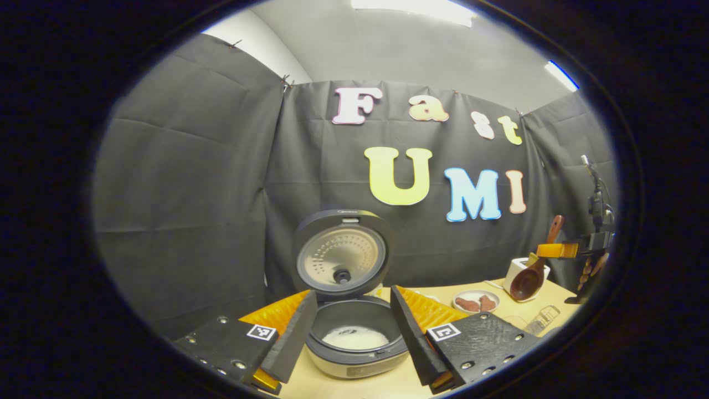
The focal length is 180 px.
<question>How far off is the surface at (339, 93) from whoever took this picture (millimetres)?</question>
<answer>951 mm.</answer>
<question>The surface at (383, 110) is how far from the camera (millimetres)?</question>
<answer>924 mm.</answer>
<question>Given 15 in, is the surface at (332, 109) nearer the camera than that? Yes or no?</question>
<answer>No.</answer>
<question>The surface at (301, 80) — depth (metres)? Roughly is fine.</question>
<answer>1.94 m.</answer>
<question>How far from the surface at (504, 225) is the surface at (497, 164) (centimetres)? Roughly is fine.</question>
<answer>43 cm.</answer>
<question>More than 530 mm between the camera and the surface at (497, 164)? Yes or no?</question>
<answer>Yes.</answer>
